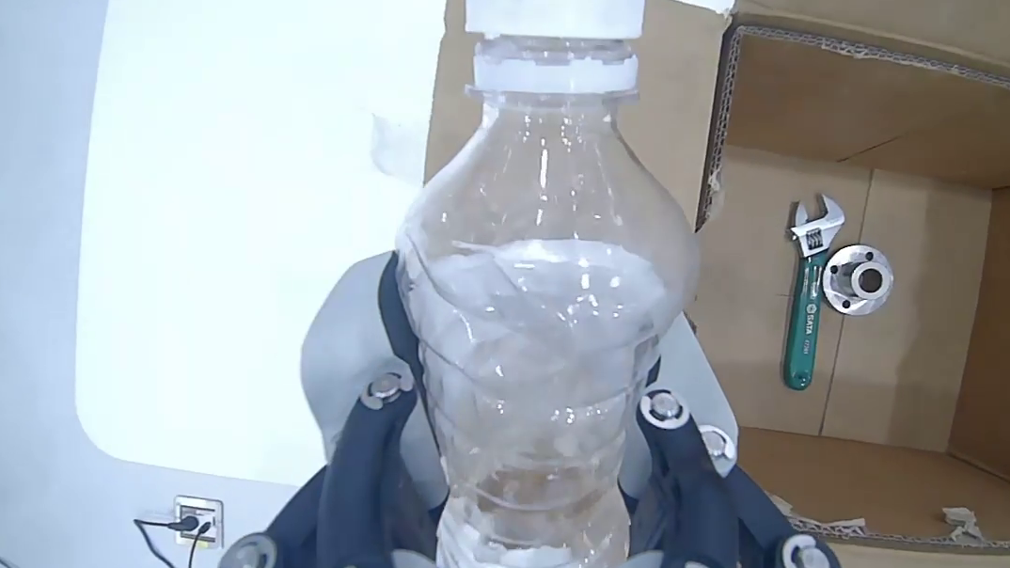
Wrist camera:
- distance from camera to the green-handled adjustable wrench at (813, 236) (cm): 34.7
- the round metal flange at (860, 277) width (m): 0.056
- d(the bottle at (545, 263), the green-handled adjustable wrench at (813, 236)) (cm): 34.5
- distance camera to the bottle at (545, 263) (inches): 3.3
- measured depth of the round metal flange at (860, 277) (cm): 34.9
